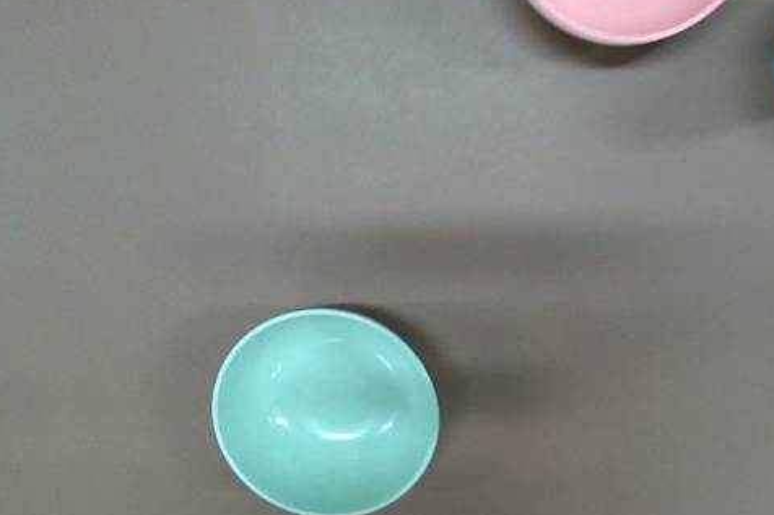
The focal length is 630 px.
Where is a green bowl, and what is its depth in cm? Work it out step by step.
Location: (324, 397)
Edge pixels: (213, 413), (438, 413)
Size in pixels = 438 - 213 = 225 px
True size: about 13.5 cm
Depth = focal length * true size / size in pixels = 630 * 13.5 / 225 = 37.8 cm
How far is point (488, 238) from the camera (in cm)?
39.7
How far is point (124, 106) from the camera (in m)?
0.372
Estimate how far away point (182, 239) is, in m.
0.395
